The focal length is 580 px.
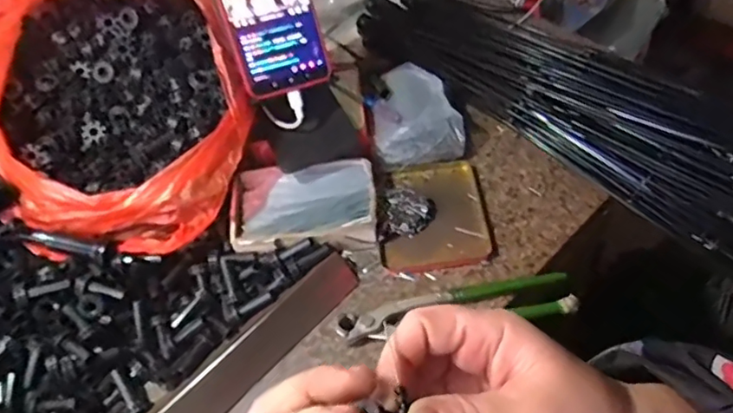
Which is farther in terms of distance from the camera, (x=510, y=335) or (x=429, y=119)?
(x=429, y=119)

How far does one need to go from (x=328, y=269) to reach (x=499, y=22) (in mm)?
403

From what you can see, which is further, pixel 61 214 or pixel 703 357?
pixel 61 214

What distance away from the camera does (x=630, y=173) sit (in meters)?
0.522

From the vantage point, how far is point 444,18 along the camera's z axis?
2.246ft

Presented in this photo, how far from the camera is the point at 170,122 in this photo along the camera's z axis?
1.760 feet

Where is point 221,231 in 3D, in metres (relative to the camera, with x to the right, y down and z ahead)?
(-0.130, 0.023, 0.542)

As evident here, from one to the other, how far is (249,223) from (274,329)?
0.103m

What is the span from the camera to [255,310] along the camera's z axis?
0.498 meters

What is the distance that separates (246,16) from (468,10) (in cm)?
31.4

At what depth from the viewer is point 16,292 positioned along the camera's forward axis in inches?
19.22

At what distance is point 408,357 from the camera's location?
9.15 inches

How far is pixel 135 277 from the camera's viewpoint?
1.678ft

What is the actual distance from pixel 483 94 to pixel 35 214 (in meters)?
0.420

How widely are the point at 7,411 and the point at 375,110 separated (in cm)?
38.7

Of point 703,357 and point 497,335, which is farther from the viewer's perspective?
point 703,357

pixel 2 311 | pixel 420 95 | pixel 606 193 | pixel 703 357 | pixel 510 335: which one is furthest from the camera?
pixel 420 95

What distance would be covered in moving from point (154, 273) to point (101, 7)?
0.828 ft

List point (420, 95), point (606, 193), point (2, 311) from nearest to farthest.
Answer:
point (2, 311) → point (606, 193) → point (420, 95)

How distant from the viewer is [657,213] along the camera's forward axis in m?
0.504

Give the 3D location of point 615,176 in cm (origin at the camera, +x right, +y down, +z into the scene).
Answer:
(23.8, -2.9, 52.8)

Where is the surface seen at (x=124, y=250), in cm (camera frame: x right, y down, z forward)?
(-20.0, 3.7, 50.9)

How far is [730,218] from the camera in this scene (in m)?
0.480
